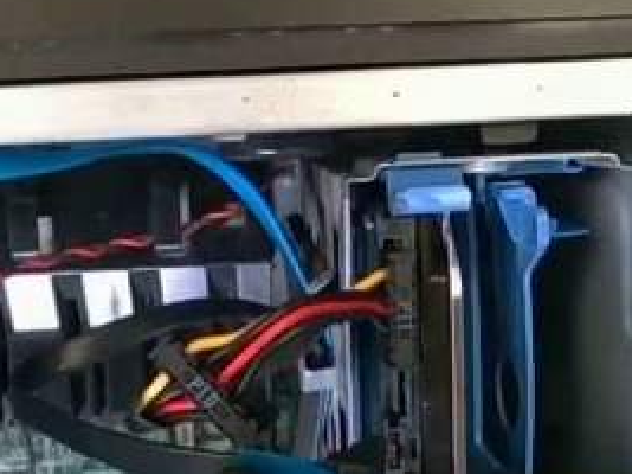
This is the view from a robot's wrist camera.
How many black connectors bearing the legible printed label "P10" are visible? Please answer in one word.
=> One
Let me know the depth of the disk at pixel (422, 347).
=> Looks like 20.2 cm.
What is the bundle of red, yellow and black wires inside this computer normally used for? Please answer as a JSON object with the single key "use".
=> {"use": "supplying electrical power to components such as drives"}
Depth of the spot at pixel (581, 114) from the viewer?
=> 18.3 cm.
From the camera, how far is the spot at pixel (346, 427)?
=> It's 24.1 cm away.
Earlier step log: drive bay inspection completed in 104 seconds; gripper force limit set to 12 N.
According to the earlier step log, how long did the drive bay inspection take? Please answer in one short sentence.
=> The drive bay inspection took 104 seconds.
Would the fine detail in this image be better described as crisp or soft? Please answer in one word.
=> Soft
